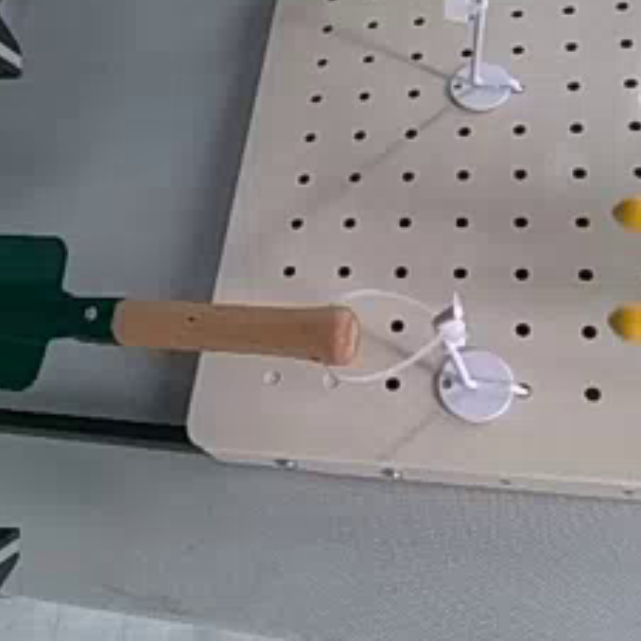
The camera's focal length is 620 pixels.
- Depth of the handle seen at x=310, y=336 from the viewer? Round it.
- Close to 20 cm.
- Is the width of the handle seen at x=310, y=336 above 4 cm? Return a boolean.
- False
